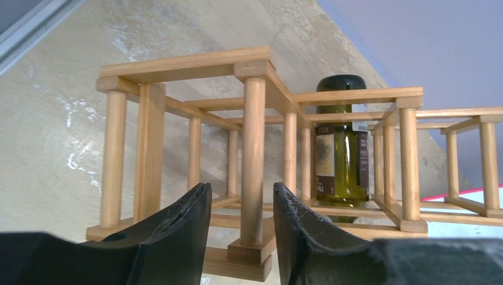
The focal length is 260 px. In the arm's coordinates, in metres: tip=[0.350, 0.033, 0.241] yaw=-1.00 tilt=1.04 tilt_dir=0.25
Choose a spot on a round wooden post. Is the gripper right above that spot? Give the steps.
Round wooden post: at (254, 155)
Going straight down, the gripper lands at: (241, 188)
Offset right in the image ≈ 0.002 m
Offset up in the image ≈ 0.019 m
Image right, in the arm's axes = (cos(yaw), sin(yaw)) = (cos(-1.00), sin(-1.00)) = (0.540, -0.841)
Image up, in the arm's axes = (-sin(yaw), cos(yaw)) = (0.841, 0.540)
Move = offset right × image right + offset up × image up = 0.002 × (0.540, -0.841) + 0.019 × (0.841, 0.540) = (0.017, 0.009) m
Goal = tip + move = (0.350, 0.033) + (0.017, 0.009) = (0.367, 0.042) m
Length of the move = √(0.017² + 0.009²) = 0.019 m
Lined up (within 0.02 m)? 0.019 < 0.02, so yes
